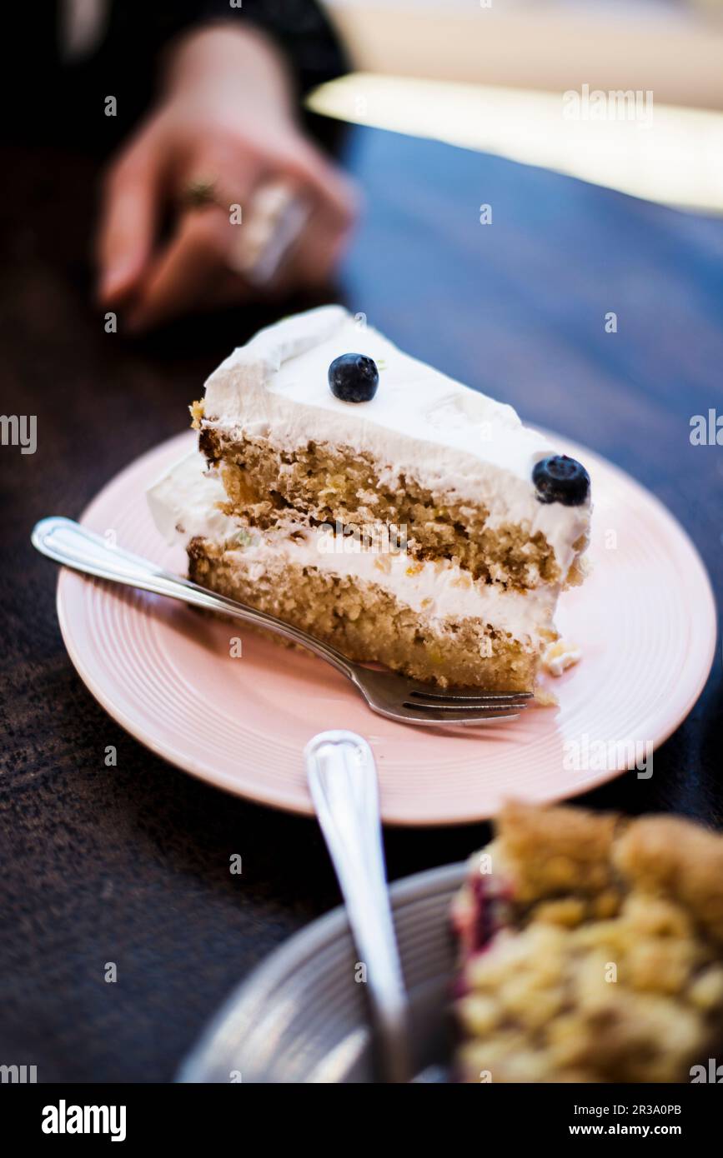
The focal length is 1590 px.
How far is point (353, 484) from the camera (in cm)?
48.1
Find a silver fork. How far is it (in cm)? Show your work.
Location: (365, 680)
Endpoints: (35, 531), (514, 718)
Size in the image = √((514 - 35)² + (718 - 531)²) = 514 px
True size ≈ 15.5 cm
Depth = focal length · true size / size in the image = 1590 · 15.5 / 514 = 47.9 cm
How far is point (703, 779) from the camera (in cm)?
44.3
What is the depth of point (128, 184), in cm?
65.7
